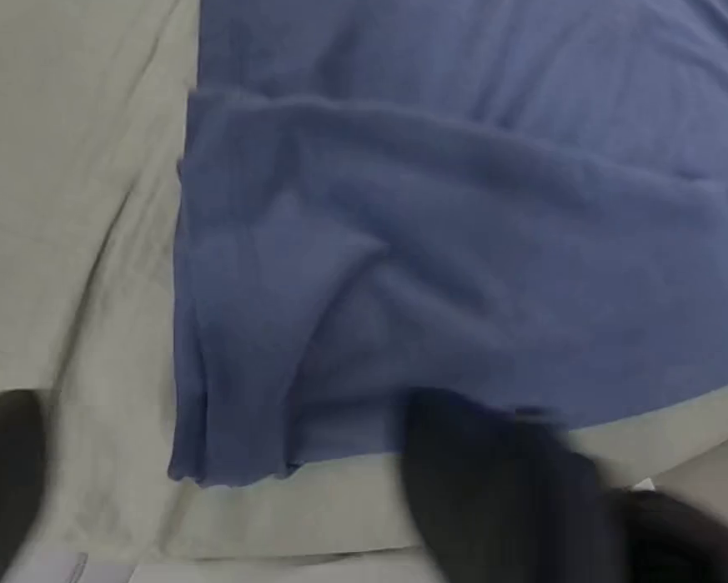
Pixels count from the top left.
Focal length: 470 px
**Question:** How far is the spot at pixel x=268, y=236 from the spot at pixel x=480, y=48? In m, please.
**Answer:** about 0.141m

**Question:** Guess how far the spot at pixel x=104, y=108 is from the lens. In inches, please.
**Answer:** about 6.0in

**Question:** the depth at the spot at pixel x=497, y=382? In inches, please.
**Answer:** about 7.2in

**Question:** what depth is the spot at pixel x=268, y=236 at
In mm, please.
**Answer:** about 164mm

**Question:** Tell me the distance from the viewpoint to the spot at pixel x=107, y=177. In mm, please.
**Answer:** about 148mm

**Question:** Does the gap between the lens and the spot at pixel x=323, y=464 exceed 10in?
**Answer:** no

